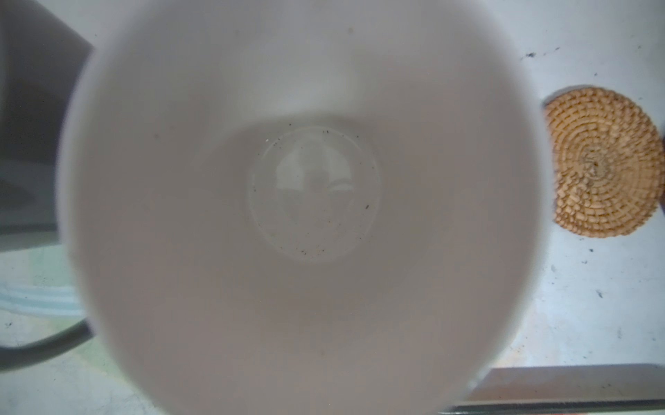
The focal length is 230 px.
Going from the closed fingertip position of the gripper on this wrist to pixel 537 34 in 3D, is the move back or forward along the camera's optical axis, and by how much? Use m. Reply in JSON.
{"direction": "forward", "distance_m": 0.092}

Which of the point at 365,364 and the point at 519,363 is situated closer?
the point at 365,364

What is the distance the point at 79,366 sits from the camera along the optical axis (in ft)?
0.525

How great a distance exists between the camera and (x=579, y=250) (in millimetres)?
177

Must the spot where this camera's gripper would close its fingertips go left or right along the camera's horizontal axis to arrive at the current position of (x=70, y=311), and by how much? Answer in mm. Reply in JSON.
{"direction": "left", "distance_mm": 175}

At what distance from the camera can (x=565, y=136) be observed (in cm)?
17.8

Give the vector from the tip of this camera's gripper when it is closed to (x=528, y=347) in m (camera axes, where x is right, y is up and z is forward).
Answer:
(0.151, -0.050, 0.077)

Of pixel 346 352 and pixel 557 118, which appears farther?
pixel 557 118

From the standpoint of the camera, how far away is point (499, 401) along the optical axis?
0.162 m

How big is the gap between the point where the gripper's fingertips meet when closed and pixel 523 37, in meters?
0.251

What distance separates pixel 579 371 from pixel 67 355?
363 millimetres

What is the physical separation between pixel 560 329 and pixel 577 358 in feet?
0.074

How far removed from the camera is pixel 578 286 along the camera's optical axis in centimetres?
17.5

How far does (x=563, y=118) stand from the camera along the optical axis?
17.8cm

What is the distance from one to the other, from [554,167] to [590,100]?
57 mm

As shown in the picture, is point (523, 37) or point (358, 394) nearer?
point (358, 394)

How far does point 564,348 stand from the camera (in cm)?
17.2

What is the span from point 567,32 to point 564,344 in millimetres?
226

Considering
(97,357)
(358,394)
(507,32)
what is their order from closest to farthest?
(358,394)
(97,357)
(507,32)

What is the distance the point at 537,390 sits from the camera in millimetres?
169

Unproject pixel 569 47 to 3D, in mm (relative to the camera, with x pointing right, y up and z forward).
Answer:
(197, 114, 186)

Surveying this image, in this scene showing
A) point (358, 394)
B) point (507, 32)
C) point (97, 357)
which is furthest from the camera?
point (507, 32)

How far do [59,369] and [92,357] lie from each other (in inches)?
0.88

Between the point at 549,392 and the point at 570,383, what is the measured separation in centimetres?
1.7

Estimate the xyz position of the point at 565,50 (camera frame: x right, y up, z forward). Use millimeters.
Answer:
(193, 111, 186)

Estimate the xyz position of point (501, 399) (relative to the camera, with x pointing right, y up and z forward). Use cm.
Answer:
(12.7, -13.4, 16.8)

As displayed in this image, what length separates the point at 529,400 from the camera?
0.553 ft
